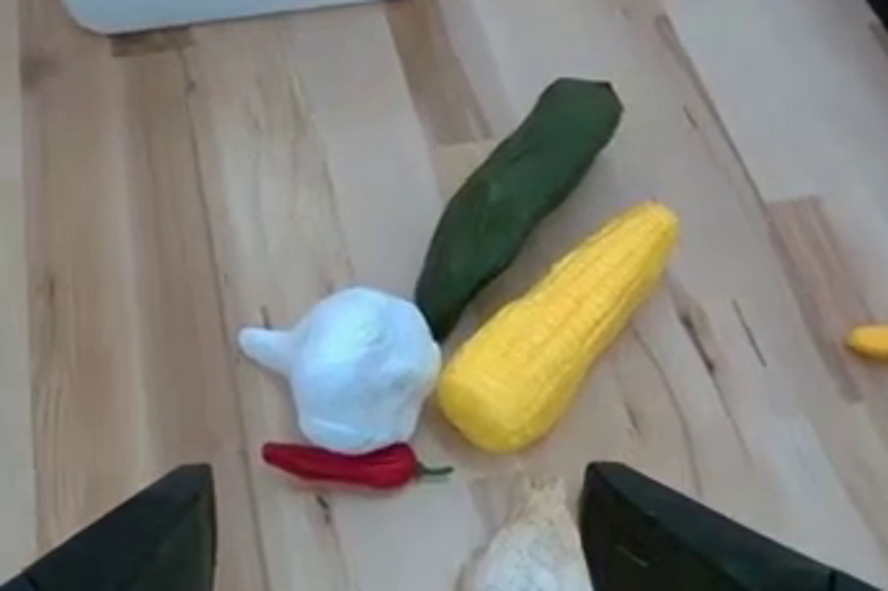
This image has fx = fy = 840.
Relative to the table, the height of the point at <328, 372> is 50mm.
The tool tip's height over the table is 182mm.
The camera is 289mm above the table.
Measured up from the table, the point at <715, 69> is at 0mm.
